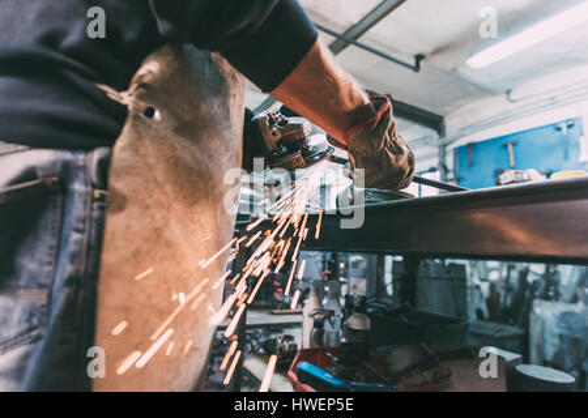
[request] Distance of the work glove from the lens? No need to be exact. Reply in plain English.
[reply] Close to 55 cm.
